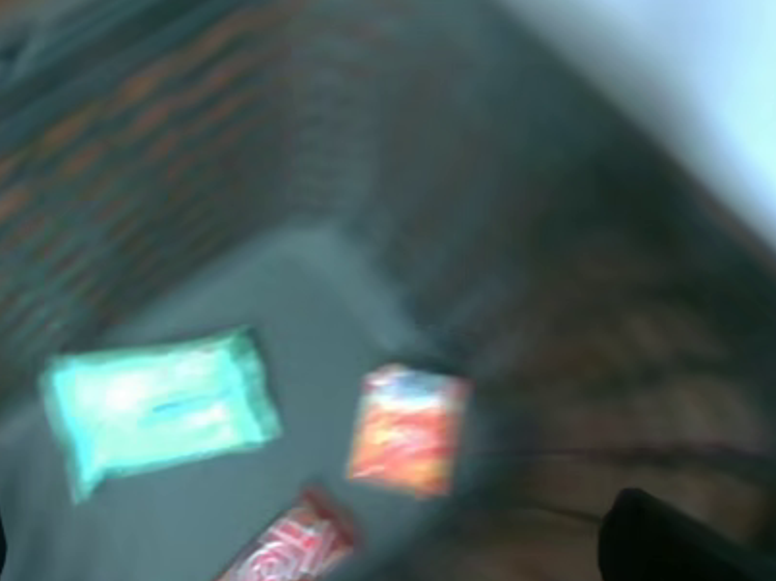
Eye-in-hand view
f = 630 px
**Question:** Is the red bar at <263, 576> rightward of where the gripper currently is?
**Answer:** No.

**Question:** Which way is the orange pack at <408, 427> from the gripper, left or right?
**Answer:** The orange pack at <408, 427> lies to the gripper's right.

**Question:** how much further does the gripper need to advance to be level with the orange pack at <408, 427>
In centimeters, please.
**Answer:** The remaining forward travel before the fingers are even with the orange pack at <408, 427> is 26.2 cm.

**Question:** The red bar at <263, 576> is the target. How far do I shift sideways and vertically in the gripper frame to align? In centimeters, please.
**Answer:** The alignment correction needed for the red bar at <263, 576> in gripper coordinates is 2.0 cm left and 25.5 cm down.

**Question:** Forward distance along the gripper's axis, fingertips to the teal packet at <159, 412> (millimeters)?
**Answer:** The forward offset of the teal packet at <159, 412> from the gripper's fingertips along the tool axis is 271 mm.

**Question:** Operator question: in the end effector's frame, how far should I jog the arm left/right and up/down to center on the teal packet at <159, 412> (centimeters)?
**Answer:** In the end effector's frame, pointing the fingers straight at the teal packet at <159, 412> calls for a shift of 9.0 cm left and 17.6 cm down.

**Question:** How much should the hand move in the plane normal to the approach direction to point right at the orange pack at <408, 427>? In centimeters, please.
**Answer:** The in-plane displacement from the gripper axis to the orange pack at <408, 427> amounts to 7.4 cm right and 18.2 cm down.

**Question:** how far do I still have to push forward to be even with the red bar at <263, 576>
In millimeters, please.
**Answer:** Only counting the approach direction, the red bar at <263, 576> is forward of the fingertip plane by 206 mm.

